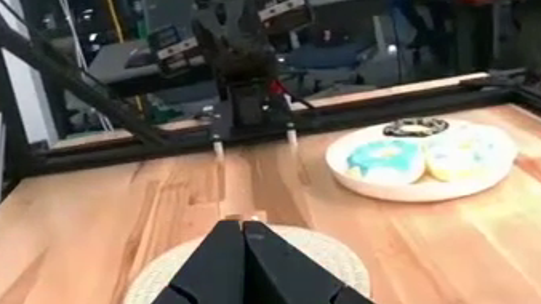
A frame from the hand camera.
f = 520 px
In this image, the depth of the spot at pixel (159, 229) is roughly 54.6 cm.
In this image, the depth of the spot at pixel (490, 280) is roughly 40.7 cm.
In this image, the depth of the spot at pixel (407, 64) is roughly 347.3 cm.
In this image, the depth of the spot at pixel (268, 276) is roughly 8.0 cm.
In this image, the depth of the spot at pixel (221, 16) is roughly 57.1 cm.
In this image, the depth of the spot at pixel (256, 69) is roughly 72.7 cm.
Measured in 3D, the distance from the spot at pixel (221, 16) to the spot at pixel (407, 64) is 306.9 cm.
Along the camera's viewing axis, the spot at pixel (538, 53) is 285.4 cm out.
